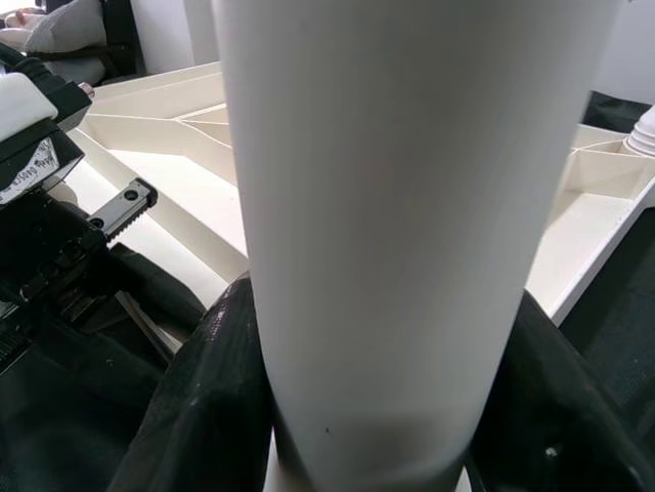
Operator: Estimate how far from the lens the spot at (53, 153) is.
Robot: I'd estimate 4.7 inches.
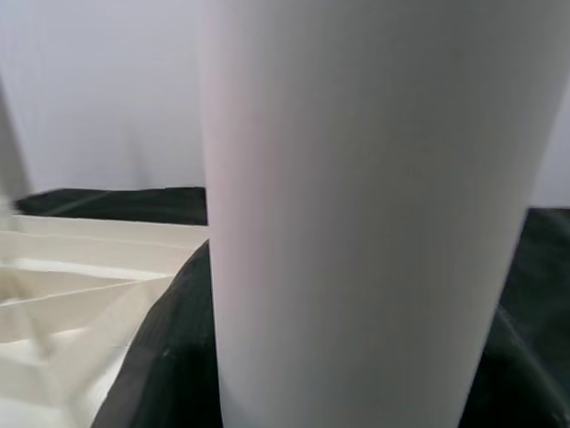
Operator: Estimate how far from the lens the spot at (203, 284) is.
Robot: I'd estimate 2.7 inches.
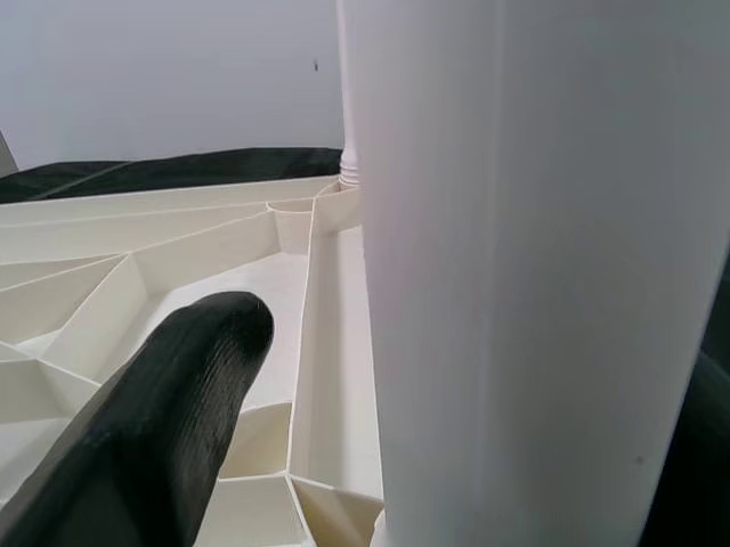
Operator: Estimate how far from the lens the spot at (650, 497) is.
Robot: I'd estimate 2.4 inches.
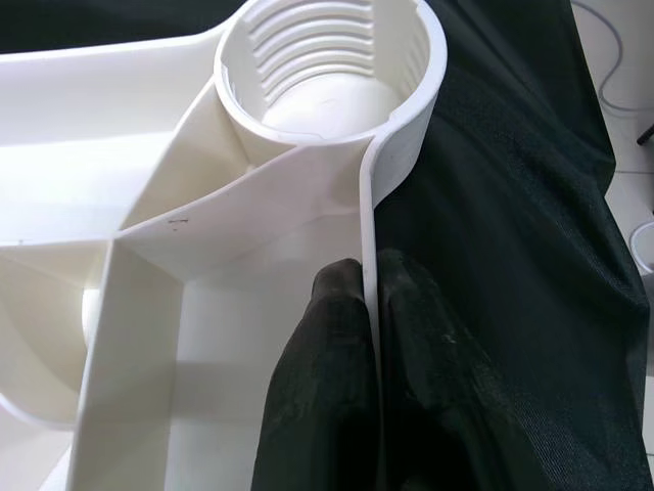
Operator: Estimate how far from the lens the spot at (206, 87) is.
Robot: I'd estimate 4.5 inches.
